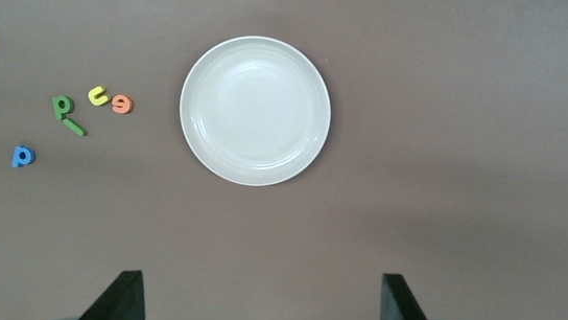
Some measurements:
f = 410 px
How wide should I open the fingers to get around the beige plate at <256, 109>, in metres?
I'd put it at 0.201 m.

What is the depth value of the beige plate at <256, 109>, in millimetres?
It's 550 mm away.

